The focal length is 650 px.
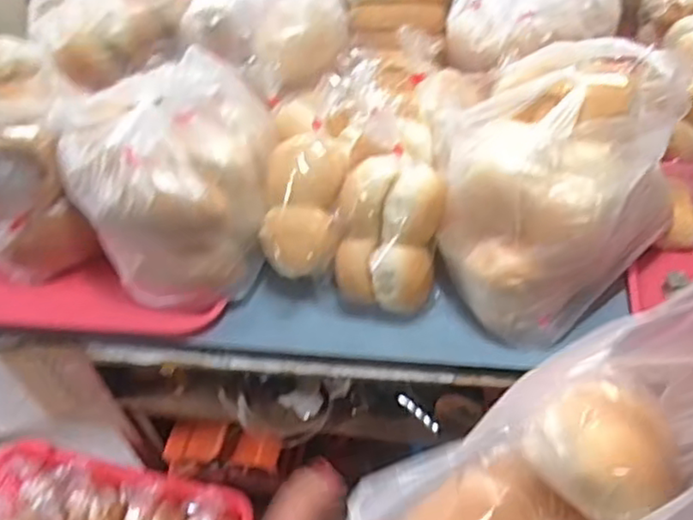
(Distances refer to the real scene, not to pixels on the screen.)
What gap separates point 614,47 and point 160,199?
46.2cm

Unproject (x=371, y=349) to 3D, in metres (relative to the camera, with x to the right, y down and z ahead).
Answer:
(0.030, 0.097, 0.704)

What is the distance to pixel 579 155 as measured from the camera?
1.826ft

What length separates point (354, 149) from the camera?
2.476ft

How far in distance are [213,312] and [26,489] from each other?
79.3cm

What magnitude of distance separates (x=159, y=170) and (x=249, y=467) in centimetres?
68.6

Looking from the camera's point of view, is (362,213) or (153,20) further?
(153,20)

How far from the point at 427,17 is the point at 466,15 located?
98 millimetres

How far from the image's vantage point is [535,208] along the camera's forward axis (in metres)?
0.570

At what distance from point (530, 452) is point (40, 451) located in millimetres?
1214

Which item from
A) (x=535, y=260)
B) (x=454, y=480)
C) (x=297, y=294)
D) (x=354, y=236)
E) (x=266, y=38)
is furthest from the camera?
(x=266, y=38)

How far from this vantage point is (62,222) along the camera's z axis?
73.7 centimetres

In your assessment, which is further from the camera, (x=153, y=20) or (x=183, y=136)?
(x=153, y=20)

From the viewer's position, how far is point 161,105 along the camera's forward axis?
67.4 centimetres

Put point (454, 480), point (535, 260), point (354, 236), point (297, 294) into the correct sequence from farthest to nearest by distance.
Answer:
point (297, 294) → point (354, 236) → point (535, 260) → point (454, 480)

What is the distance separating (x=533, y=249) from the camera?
23.55 inches

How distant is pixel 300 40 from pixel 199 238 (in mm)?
325

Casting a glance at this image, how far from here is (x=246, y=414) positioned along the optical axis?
1066mm

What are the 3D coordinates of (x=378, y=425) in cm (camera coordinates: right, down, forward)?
(5.6, 27.0, 106.0)

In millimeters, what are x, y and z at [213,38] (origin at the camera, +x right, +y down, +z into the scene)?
(-168, -284, 858)

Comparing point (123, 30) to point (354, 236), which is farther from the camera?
point (123, 30)

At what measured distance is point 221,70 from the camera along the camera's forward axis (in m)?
0.672

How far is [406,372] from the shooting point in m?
0.690
